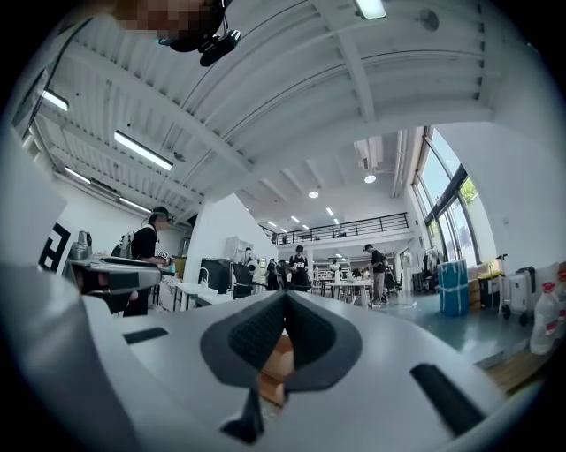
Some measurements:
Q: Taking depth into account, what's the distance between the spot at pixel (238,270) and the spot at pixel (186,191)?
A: roughly 250 centimeters
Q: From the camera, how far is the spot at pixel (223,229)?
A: roughly 415 centimeters
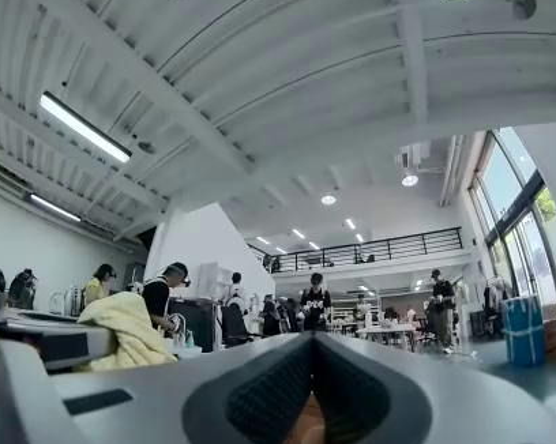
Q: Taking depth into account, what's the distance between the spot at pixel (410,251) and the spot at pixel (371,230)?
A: roughly 154 centimeters
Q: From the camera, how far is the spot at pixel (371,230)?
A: roughly 670 centimeters
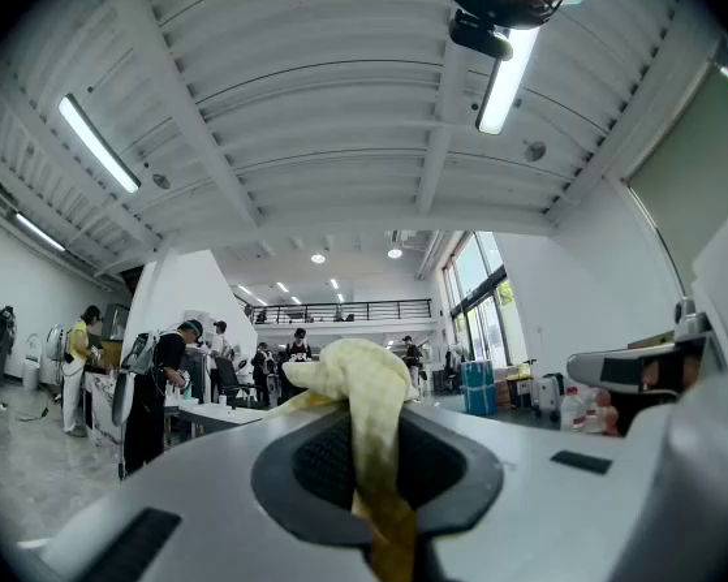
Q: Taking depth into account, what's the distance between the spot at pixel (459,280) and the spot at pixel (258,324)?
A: roughly 777 centimeters
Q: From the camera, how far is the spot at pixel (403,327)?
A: roughly 740 centimeters
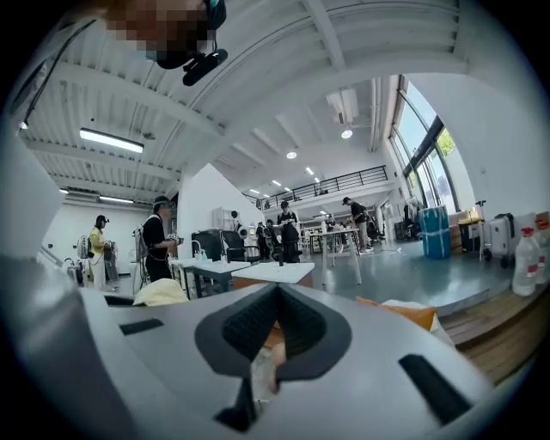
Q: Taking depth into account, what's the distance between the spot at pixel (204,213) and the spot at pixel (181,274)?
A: roughly 197 centimeters
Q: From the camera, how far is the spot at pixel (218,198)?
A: roughly 443 centimeters
